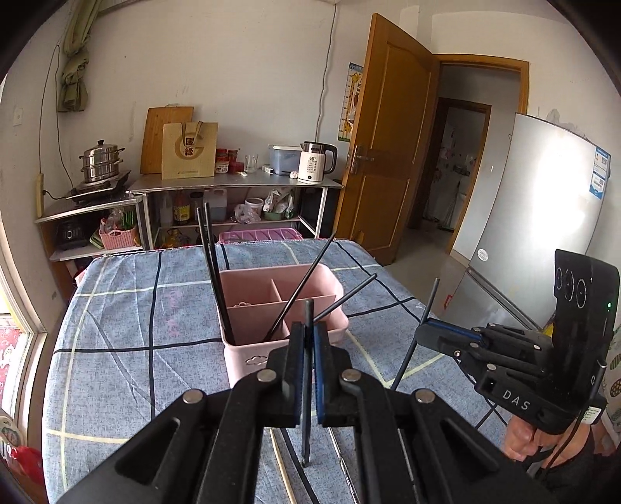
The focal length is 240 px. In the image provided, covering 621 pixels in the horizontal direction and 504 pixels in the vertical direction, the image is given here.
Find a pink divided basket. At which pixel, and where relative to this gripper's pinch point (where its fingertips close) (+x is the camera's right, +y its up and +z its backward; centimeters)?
[330,289], offset (3.1, 0.5, -18.1)

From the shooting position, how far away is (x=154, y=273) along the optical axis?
450mm

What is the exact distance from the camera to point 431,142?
2.56 meters

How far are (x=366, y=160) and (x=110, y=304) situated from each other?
146.0 centimetres

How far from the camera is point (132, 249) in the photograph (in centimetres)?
101.4

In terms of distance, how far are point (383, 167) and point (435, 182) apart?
2.23 metres

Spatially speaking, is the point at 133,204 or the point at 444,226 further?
the point at 444,226

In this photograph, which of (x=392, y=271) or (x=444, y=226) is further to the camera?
(x=444, y=226)

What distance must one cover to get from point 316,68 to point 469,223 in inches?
93.16

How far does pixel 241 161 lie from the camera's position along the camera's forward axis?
1.44m

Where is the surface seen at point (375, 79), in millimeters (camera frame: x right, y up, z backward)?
(410, 1113, -1049)

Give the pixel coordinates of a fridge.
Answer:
(536, 217)

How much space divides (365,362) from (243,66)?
1695 millimetres

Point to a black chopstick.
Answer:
(307, 388)

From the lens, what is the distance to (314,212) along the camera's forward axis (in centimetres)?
153.3

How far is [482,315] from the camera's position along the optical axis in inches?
33.51

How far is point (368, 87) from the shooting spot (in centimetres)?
106.5

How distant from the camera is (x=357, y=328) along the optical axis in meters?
0.42

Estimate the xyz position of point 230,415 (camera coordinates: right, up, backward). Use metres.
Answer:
(-0.023, -0.045, -0.059)

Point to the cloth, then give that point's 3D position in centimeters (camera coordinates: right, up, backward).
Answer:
(128, 349), at (-28.3, -13.2, -28.4)
